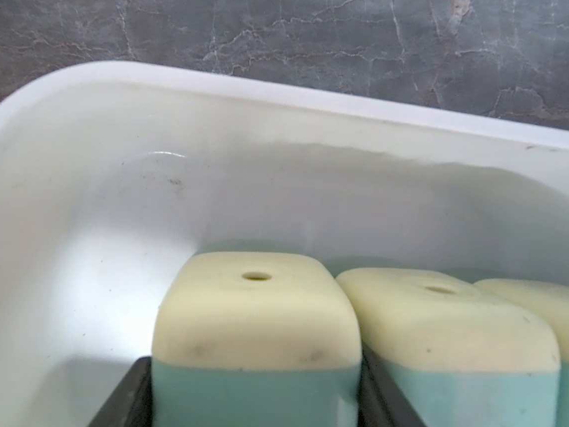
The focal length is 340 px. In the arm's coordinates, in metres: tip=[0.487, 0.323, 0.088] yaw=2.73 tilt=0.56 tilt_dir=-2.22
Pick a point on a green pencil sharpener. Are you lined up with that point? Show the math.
Green pencil sharpener: pixel (254, 395)
Spot straight below the gripper: (254, 383)
Error right in the picture ~ -0.002 m
Error up in the picture ~ 0.005 m (as if seen from straight overhead; perspective puts the point's pixel below the landing spot)
Picture right, in the arm's axes = (cos(yaw), sin(yaw)) = (cos(2.73), sin(2.73)) = (-0.916, 0.400)
Picture up, in the arm's axes = (-sin(yaw), cos(yaw)) = (-0.400, -0.916)
Move = error right * picture right + error up * picture up = -0.002 * (-0.916, 0.400) + 0.005 * (-0.400, -0.916) = (0.000, -0.005) m
New position = tip + move = (0.487, 0.323) + (0.000, -0.005) = (0.487, 0.318) m
Distance to move = sqrt(0.000**2 + (-0.005)**2) = 0.005 m
Lined up (within 0.02 m)? 0.005 < 0.02, so yes
